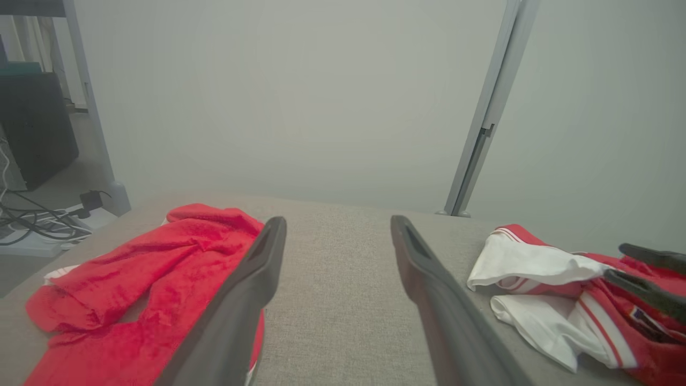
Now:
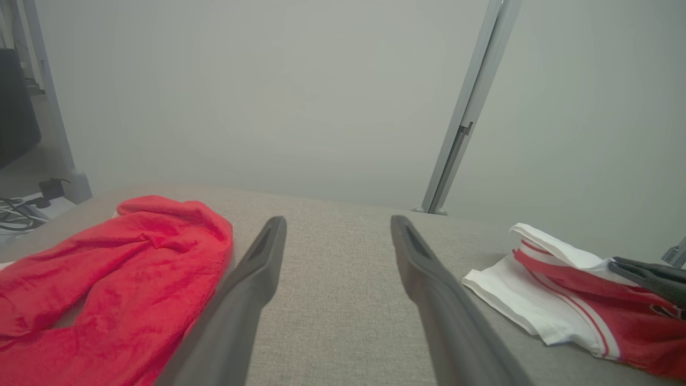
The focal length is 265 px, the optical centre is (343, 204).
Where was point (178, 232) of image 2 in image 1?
[221, 237]
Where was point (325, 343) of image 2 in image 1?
[361, 337]
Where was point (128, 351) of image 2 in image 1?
hidden
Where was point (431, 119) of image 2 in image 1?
[452, 123]
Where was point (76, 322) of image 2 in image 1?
[140, 317]
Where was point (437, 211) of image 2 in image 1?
[460, 214]
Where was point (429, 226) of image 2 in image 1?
[453, 228]
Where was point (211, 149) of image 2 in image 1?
[240, 159]
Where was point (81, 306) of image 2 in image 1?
[142, 304]
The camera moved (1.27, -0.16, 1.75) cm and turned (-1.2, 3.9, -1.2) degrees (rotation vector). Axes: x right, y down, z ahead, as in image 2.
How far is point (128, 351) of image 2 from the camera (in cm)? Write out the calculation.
Same point in image 1: hidden, so can't triangulate
Depth ~ 15.5 cm
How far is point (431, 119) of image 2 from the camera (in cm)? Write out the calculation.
Same point in image 1: (452, 123)
Lens distortion: small
Without the rotation = (452, 123) rotated by (1.2, -3.9, 1.2) degrees = (434, 121)
Parallax in x = 434 - 431 = 3 px, too small to triangulate
Depth ~ 65.8 cm
